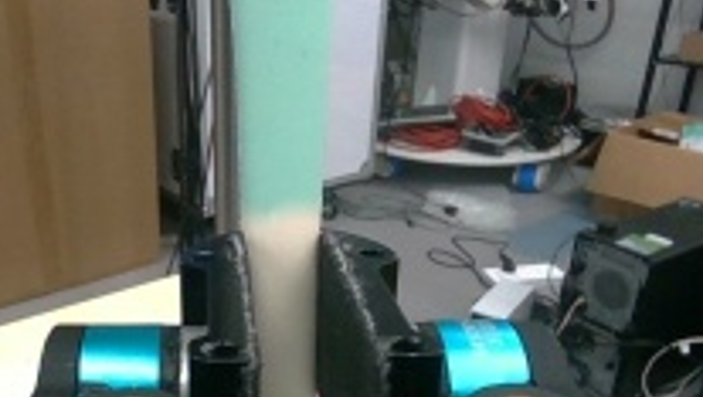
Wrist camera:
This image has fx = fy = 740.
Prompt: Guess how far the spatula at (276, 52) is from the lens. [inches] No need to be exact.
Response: The spatula at (276, 52) sits about 4 inches away.

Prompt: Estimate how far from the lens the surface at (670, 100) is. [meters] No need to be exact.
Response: Roughly 3.20 meters.

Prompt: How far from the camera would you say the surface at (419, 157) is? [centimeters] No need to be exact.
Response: Roughly 293 centimeters from the viewpoint.

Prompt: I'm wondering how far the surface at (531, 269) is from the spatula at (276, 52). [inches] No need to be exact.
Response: 87 inches or so.

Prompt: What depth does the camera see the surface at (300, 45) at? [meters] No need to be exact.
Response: 0.09 meters from the camera.

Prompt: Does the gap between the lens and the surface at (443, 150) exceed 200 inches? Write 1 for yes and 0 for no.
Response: 0

